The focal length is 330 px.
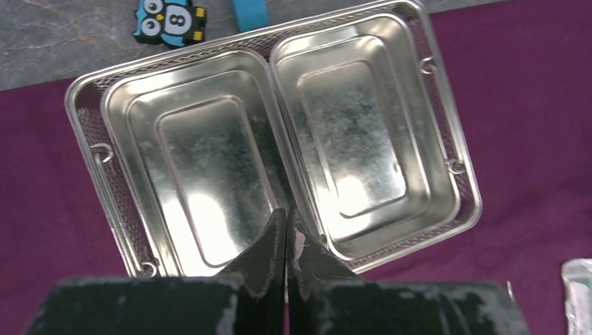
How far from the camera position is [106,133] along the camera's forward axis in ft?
0.952

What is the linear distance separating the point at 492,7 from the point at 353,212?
0.323 meters

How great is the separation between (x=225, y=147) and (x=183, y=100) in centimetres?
6.6

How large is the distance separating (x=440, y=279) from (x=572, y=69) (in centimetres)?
34.2

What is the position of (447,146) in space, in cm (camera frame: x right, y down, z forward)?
(16.3, -2.2, 35.3)

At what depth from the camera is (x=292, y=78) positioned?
36.8 centimetres

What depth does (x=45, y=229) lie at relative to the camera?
12.72 inches

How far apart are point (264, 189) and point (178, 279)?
0.330 meters

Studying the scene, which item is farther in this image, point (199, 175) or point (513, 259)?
point (513, 259)

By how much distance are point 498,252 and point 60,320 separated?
1.648ft

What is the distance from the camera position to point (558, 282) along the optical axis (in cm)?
45.0

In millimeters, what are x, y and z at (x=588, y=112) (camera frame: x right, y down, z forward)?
(408, -77, 461)

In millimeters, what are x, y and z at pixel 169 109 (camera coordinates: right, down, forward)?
(-132, -61, 342)

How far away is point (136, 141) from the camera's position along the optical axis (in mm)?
334

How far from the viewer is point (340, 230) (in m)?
0.381

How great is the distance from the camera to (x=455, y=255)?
1.368 feet

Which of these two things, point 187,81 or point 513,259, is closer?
point 187,81

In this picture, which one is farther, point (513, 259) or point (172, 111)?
point (513, 259)

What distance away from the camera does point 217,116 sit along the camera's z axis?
35.3 centimetres

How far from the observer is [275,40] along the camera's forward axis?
1.045ft

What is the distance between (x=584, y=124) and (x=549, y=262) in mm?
198
